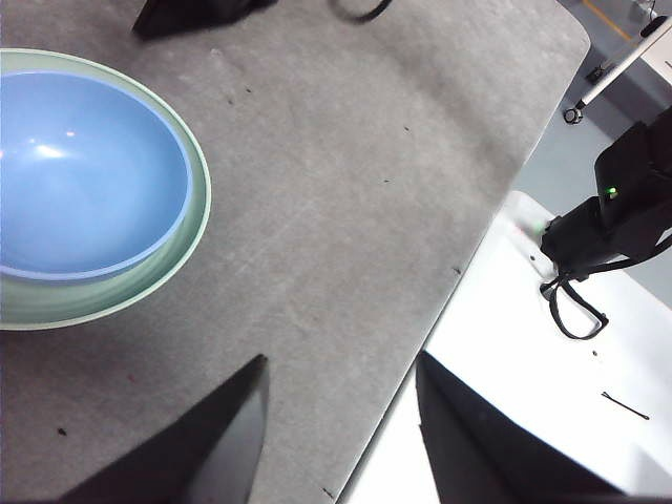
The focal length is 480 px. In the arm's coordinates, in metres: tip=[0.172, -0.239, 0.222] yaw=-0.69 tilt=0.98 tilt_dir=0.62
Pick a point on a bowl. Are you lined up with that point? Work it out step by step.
Bowl: pixel (84, 172)
Spot straight below the gripper: (224, 479)
Error right in the picture ≈ -0.119 m
Error up in the picture ≈ 0.175 m
Picture right, in the arm's axes = (cos(yaw), sin(yaw)) = (cos(-0.69), sin(-0.69)) = (0.771, -0.637)
Picture up, in the arm's axes = (-sin(yaw), cos(yaw)) = (0.637, 0.771)
Move = error right · picture right + error up · picture up = -0.119 · (0.771, -0.637) + 0.175 · (0.637, 0.771) = (0.020, 0.211) m
Goal = tip + move = (0.172, -0.239) + (0.020, 0.211) = (0.192, -0.028) m
Distance to move = √(0.020² + 0.211²) = 0.212 m
Lined up (within 0.02 m)? 0.212 ≥ 0.02, so no
